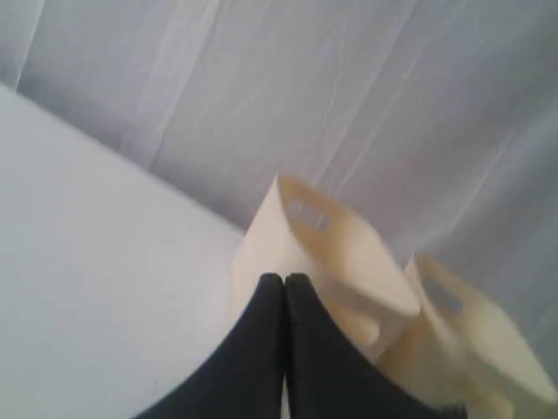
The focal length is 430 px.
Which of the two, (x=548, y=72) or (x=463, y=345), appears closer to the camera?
(x=463, y=345)

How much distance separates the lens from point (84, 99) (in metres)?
0.766

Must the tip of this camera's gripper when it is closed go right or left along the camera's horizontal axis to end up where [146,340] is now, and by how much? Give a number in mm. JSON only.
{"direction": "left", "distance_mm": 128}

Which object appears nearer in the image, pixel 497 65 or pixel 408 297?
pixel 408 297

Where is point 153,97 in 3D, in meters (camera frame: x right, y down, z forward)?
(-0.216, -0.161, 0.750)

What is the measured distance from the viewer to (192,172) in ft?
2.555

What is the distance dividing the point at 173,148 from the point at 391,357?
49.4 centimetres

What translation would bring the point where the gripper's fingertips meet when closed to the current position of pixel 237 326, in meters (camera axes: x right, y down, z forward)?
(-0.010, -0.004, -0.031)

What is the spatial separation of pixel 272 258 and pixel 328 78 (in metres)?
0.367

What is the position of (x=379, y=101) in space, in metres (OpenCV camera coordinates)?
(0.168, -0.145, 0.706)

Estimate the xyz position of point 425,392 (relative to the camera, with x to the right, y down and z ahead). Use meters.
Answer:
(0.164, 0.223, 0.478)

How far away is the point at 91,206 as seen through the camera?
575 millimetres

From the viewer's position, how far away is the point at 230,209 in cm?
79.1

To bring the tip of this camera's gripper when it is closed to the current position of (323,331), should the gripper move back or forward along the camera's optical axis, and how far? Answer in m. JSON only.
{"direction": "back", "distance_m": 0.034}

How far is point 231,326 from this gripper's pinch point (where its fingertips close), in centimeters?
40.2

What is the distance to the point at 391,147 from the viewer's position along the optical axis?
2.380ft

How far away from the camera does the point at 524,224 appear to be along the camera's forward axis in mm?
737

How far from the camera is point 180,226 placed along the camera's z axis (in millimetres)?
659

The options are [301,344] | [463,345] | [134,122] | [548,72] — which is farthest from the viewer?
[134,122]

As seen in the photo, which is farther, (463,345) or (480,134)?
(480,134)

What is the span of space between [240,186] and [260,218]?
0.682 feet

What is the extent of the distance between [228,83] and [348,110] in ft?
0.677

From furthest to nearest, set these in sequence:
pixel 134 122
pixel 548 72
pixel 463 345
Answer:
pixel 134 122 → pixel 548 72 → pixel 463 345

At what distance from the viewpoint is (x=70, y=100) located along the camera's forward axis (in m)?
0.770

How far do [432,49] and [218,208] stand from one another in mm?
449

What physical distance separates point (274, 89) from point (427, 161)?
0.285 m

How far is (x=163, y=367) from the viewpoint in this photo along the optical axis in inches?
15.58
